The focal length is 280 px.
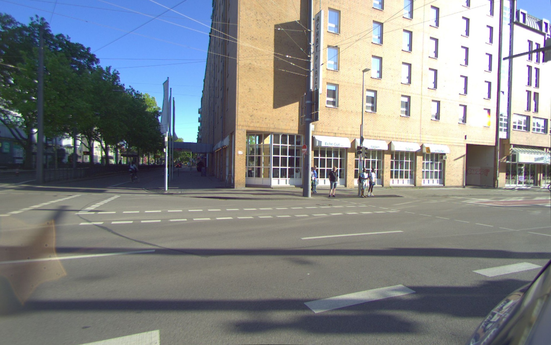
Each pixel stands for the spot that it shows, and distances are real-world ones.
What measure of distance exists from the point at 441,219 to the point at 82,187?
65.1 feet

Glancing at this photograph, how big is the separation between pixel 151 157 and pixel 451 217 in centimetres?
6768

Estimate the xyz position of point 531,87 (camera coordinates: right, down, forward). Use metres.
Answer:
(29.51, -8.89, 32.38)

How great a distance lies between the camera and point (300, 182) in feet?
69.8

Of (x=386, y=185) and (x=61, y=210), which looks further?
(x=386, y=185)

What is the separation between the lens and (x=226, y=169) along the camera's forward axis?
84.0 ft

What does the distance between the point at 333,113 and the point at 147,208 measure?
15.8 meters

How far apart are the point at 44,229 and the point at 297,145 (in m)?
16.5

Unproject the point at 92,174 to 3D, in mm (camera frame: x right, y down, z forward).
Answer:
(-18262, 487, 28990)

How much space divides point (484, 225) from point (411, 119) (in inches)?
739

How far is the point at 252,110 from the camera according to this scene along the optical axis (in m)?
19.5

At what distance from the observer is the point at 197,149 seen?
3617 cm

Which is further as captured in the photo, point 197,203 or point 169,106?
point 169,106

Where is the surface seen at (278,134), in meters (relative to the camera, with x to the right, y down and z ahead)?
(0.50, -2.38, 20.56)

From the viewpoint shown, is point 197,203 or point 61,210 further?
point 197,203

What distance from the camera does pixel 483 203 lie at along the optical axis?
14.5m

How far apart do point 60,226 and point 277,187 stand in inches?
569

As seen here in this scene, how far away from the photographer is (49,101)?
69.6 feet

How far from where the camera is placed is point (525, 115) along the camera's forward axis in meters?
32.3

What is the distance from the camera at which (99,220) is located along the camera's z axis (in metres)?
7.74

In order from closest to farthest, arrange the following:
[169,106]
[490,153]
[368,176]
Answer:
[368,176], [169,106], [490,153]

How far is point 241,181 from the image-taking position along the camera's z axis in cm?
1924

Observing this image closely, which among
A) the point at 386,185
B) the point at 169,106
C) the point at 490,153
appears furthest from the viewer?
the point at 490,153
